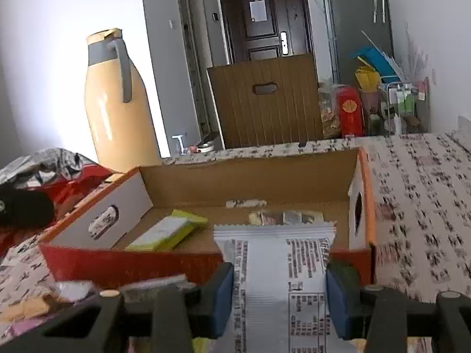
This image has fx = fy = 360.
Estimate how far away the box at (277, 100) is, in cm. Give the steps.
Physical span ≈ 37.6 cm
Edge pixels: (216, 109), (318, 95)
Span in pixels = √((318 − 216)² + (109 − 95)²) = 103 px
Depth = focal length × physical span ÷ span in pixels = 360 × 37.6 ÷ 103 = 131.4 cm
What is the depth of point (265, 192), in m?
0.483
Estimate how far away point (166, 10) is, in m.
2.929
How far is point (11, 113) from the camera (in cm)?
295.5
